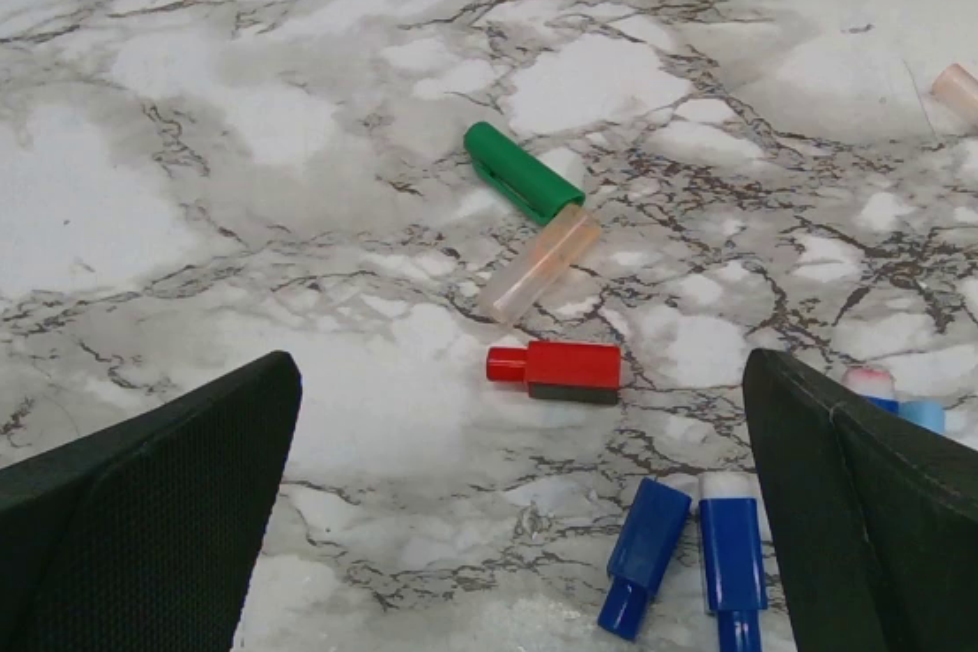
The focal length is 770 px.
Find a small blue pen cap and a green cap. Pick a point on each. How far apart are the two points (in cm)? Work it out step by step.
Small blue pen cap: at (662, 506), depth ≈ 17.1 cm
Green cap: at (504, 165), depth ≈ 22.4 cm
Difference in the image plane ≈ 9.2 cm
Depth difference = 22.4 - 17.1 = 5.3 cm
Straight-line distance = sqrt(difference in the image plane^2 + depth difference^2) = sqrt(9.2^2 + 5.3^2) = 10.6 cm
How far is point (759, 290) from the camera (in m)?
0.209
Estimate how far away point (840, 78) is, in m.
0.243
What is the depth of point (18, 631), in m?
0.071
